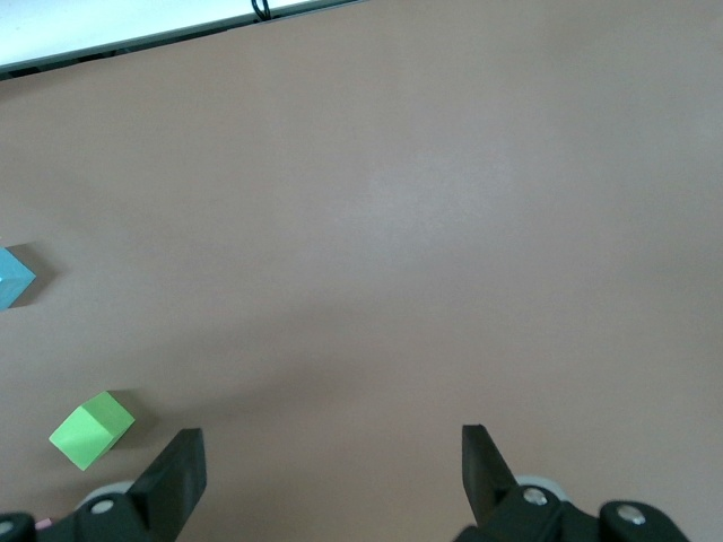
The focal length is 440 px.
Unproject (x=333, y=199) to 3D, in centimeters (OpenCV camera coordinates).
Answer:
(-4.2, -10.1, 60.4)

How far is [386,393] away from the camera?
0.614m

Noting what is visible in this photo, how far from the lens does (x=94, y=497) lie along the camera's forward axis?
0.341ft

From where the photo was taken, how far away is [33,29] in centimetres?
58.0

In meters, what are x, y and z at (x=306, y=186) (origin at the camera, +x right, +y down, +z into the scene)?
(-0.079, -0.118, 0.602)

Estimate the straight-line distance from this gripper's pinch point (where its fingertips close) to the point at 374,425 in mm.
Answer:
478

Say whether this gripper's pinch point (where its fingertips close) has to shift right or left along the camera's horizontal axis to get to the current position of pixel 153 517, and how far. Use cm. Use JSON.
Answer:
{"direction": "left", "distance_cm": 4.4}

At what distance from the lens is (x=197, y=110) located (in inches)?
23.46

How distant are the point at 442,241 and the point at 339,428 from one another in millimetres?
300

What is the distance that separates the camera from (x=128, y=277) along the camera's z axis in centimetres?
60.2

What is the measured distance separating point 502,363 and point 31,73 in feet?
2.501

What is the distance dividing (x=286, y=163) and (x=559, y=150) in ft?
1.248

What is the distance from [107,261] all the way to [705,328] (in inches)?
33.42

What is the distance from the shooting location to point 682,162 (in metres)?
0.610

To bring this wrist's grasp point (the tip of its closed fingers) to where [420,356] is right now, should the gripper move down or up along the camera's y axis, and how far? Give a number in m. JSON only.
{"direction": "down", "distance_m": 0.057}

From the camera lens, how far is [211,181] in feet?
1.967

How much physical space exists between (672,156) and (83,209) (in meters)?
0.826

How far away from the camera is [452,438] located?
61.8cm

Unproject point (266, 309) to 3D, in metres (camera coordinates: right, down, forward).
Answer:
(-0.136, 0.052, 0.607)

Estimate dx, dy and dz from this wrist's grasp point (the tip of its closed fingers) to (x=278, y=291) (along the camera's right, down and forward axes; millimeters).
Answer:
(-108, -33, 443)

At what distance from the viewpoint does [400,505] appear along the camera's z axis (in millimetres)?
620

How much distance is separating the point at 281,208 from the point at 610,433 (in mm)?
566
